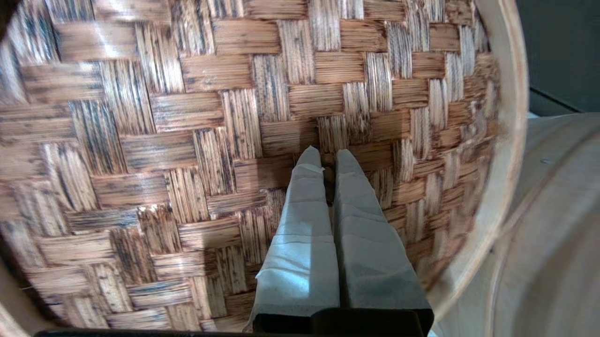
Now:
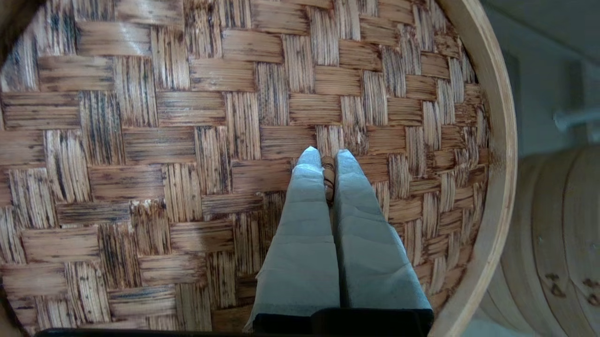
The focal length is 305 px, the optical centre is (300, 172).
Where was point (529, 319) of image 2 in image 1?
out of view
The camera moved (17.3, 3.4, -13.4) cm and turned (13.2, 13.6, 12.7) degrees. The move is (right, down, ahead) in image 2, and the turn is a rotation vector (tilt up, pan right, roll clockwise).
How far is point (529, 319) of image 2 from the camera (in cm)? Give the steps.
Same point in image 1: out of view, so can't triangulate
Estimated depth ≈ 37.7 cm
